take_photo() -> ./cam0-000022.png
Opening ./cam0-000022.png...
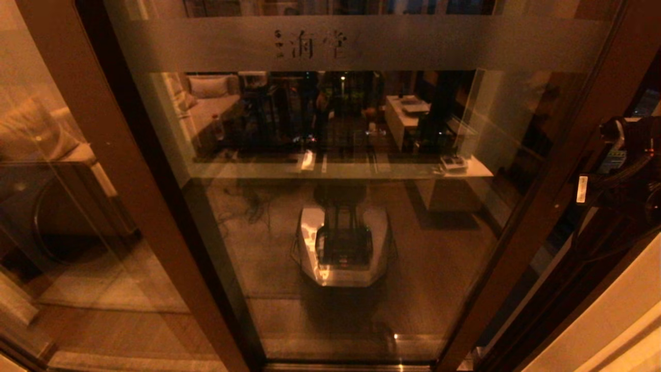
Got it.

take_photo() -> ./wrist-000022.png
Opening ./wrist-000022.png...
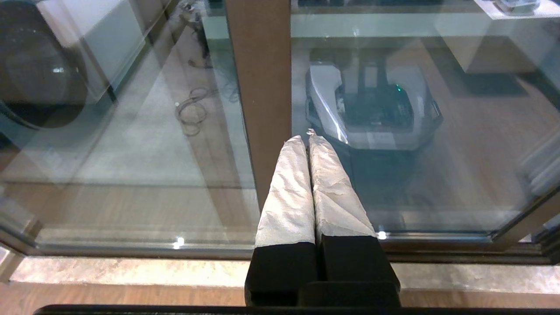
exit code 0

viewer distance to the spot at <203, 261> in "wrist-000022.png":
110.6 cm
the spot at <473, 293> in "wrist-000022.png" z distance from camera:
105.9 cm
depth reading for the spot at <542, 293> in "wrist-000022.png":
105.4 cm
